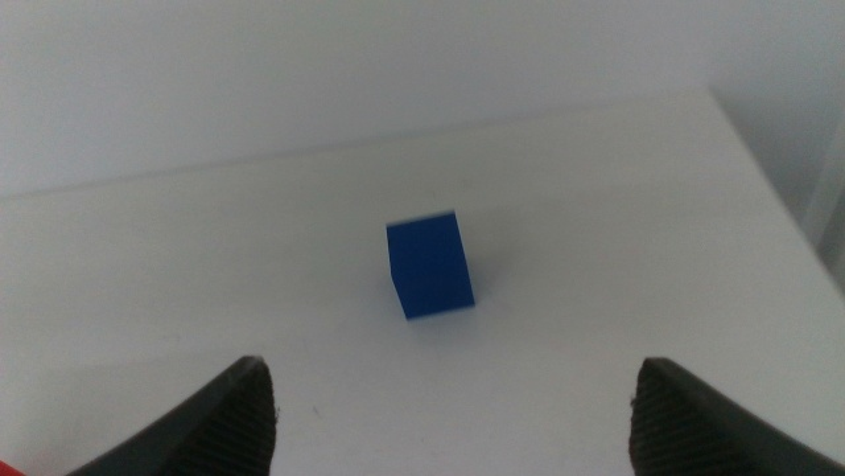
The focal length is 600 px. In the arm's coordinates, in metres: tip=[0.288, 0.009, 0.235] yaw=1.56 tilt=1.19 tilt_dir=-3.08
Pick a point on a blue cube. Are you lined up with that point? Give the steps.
Blue cube: at (429, 266)
Spot straight below the gripper: below the picture
Gap right in the picture ≈ -0.032 m
Gap up in the picture ≈ 0.207 m
Picture right, in the arm's axes = (cos(yaw), sin(yaw)) = (cos(1.56), sin(1.56)) = (0.011, 1.000)
Picture up, in the arm's axes = (-sin(yaw), cos(yaw)) = (-1.000, 0.011)
Move = gap right × picture right + gap up × picture up = -0.032 × (0.011, 1.000) + 0.207 × (-1.000, 0.011) = (-0.207, -0.030) m
Goal = tip + move = (0.288, 0.009) + (-0.207, -0.030) = (0.081, -0.021) m
Distance to move = √((-0.207)² + (-0.030)²) = 0.209 m
Lined up (within 0.02 m)? 0.209 ≥ 0.02, so no
